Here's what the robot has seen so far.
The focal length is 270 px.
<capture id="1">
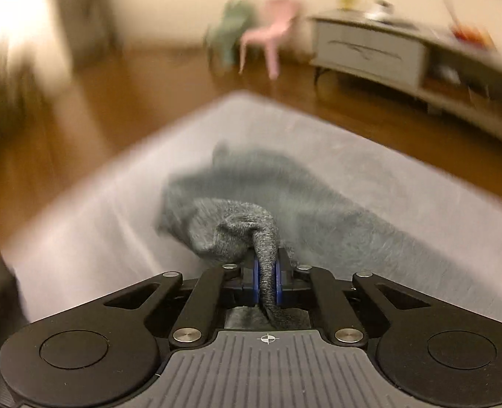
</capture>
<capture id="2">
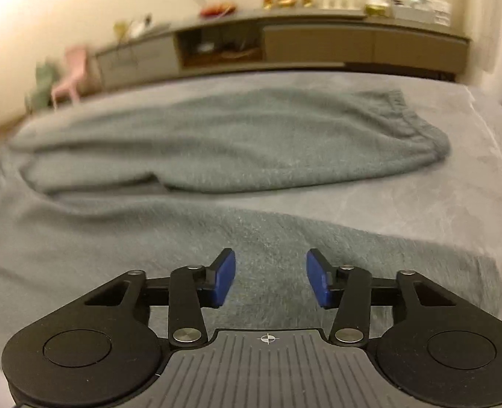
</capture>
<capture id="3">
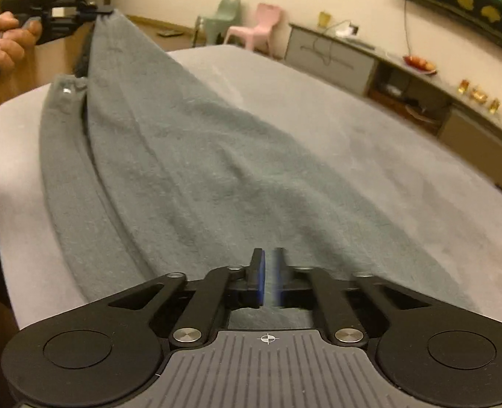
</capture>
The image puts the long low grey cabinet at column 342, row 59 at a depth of 4.4 feet.
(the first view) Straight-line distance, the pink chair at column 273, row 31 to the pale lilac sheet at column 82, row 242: 5.8 feet.
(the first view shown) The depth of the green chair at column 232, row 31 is 5.9 feet.
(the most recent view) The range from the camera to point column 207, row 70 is 1.7 feet.
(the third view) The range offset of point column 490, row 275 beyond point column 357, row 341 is 0.6 feet.
